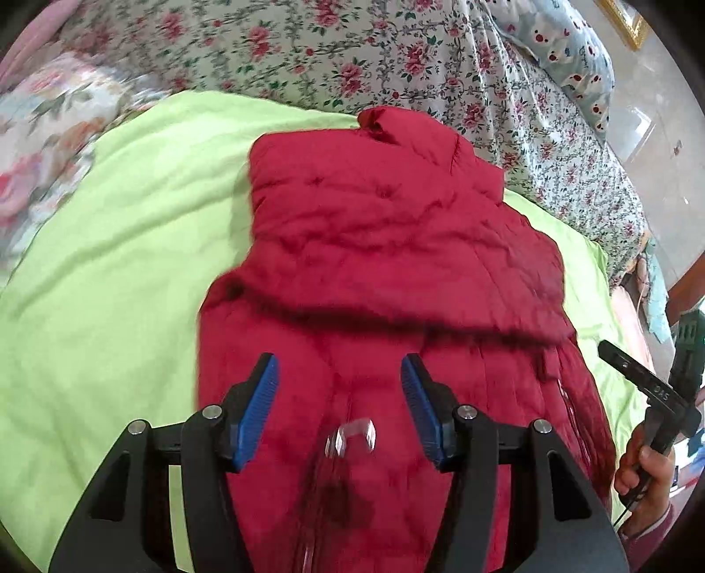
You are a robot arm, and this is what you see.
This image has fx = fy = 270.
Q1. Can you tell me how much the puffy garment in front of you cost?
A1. No, I can't tell its price

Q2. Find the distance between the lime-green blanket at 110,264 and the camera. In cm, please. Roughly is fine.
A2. 18

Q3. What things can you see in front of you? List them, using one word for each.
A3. Jacket, sheet, quilt, pillow, hand, grippers

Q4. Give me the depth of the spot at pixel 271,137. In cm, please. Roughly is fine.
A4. 23

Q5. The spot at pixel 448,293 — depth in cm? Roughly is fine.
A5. 19

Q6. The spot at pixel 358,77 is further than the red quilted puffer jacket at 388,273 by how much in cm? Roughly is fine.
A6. 13

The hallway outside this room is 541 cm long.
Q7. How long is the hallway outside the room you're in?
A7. 541 cm

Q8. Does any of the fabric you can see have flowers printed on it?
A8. Yes, some has flowers

